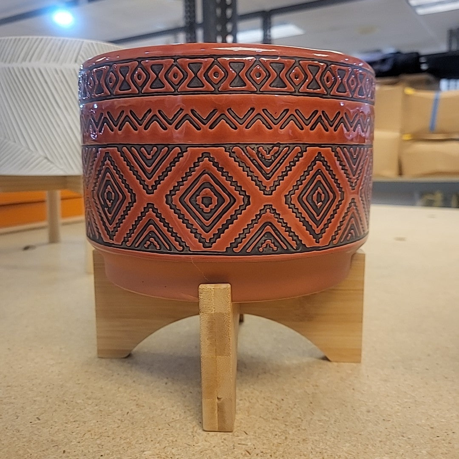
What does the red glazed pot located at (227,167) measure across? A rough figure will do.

approximately 0.18 m

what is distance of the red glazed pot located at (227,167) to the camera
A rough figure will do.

approximately 0.44 m

